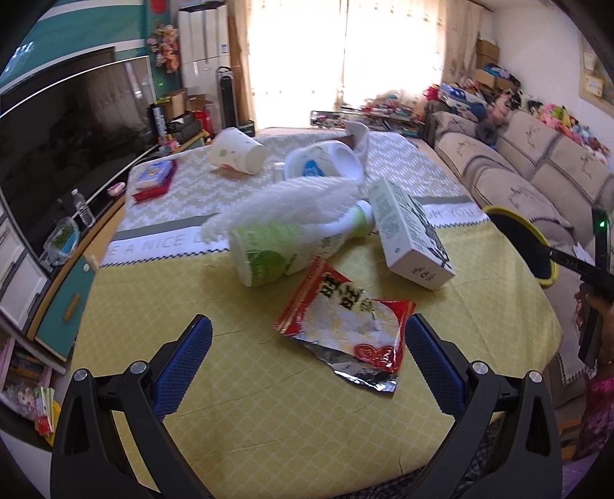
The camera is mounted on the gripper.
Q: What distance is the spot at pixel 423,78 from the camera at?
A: 197.8 centimetres
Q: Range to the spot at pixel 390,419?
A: 13.5 centimetres
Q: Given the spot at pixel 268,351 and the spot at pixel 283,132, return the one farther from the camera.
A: The spot at pixel 283,132
